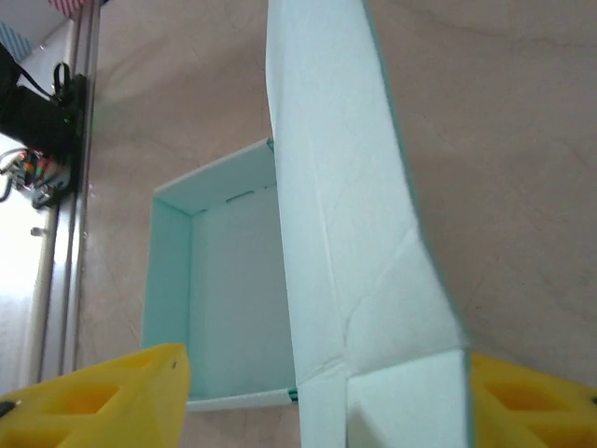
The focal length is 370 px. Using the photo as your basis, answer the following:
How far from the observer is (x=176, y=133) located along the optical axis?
35.6cm

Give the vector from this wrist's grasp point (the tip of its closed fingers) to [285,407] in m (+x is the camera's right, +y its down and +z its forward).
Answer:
(-0.006, 0.070, 0.117)

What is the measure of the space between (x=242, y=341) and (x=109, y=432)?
18.3cm

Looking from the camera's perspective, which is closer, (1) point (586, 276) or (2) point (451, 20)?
(1) point (586, 276)

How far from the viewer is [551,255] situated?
0.17 meters

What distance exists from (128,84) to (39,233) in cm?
20.3

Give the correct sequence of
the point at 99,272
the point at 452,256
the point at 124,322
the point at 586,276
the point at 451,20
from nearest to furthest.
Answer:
the point at 586,276
the point at 452,256
the point at 451,20
the point at 124,322
the point at 99,272

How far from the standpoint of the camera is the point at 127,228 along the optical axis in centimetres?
34.1

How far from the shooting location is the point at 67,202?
1.348ft

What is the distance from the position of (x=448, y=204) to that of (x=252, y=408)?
6.52 inches

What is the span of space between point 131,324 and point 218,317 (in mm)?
89

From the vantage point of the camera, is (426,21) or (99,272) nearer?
(426,21)

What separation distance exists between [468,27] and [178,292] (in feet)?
0.89

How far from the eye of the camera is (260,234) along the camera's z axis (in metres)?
0.26

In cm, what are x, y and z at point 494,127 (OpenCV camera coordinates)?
(11.5, -5.6, 20.9)

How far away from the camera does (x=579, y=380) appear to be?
0.504 feet

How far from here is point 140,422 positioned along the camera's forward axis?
0.07 metres

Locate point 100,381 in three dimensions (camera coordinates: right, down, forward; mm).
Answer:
(-39, 31, 73)

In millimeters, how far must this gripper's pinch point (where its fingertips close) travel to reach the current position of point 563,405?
54

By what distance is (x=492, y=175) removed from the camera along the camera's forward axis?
201 millimetres

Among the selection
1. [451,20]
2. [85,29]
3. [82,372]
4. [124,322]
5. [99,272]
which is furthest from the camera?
[85,29]

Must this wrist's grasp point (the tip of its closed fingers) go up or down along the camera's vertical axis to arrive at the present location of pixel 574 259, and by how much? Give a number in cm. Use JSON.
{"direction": "up", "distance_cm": 1.9}

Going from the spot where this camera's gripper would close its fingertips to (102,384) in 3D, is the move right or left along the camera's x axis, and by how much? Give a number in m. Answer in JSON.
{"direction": "left", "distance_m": 0.040}

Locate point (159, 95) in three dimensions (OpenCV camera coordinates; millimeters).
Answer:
(-147, -141, 397)

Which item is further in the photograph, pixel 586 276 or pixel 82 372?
pixel 586 276

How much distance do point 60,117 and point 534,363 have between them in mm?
508

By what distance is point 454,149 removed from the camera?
0.709 ft
